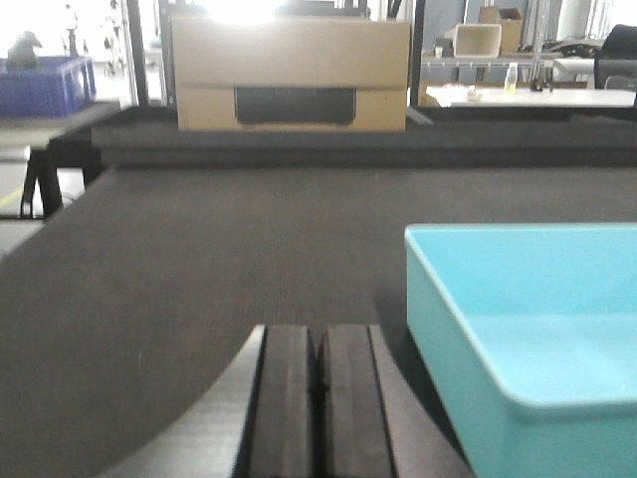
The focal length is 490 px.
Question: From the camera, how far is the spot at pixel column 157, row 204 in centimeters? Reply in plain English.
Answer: Estimated at 79.1 centimeters.

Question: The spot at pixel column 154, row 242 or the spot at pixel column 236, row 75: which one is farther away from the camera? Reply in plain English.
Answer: That's the spot at pixel column 236, row 75.

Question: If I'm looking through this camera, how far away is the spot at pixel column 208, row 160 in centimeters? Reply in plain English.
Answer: Roughly 98.0 centimeters from the viewpoint.

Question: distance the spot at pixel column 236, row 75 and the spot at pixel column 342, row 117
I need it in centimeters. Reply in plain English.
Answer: Approximately 22.5 centimeters.

